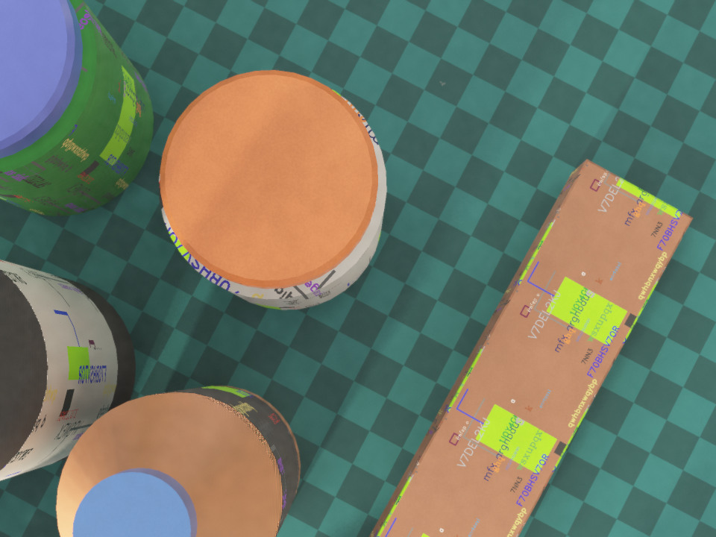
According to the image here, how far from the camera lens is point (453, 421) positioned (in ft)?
1.616

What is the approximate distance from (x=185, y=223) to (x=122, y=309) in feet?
0.407

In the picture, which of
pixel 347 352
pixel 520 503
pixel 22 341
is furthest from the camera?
pixel 347 352

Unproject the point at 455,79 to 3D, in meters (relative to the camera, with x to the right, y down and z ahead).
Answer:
(0.041, -0.079, 0.541)

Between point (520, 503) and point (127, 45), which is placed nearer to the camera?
point (520, 503)

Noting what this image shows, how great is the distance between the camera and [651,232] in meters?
0.498

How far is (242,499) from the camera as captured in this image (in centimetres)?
37.2

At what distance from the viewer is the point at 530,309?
0.496 meters

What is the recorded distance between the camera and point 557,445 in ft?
1.614

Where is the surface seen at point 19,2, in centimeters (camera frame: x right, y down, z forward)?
(-10.4, -8.2, 40.0)

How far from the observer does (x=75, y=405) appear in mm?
428

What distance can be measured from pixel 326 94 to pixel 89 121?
0.079 m

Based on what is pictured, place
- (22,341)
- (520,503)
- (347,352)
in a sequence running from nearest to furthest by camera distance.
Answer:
(22,341)
(520,503)
(347,352)

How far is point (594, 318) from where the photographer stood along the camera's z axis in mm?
495

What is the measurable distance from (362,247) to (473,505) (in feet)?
0.384

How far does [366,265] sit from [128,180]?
10.2 centimetres

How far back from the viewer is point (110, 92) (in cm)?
44.4

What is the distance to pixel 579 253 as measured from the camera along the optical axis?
497 millimetres

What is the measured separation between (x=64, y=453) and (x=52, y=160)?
0.367 feet

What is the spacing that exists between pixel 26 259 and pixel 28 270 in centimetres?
10.0

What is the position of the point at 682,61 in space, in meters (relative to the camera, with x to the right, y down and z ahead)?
(0.135, -0.086, 0.541)

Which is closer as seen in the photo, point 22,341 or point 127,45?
point 22,341

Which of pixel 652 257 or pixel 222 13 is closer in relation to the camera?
pixel 652 257
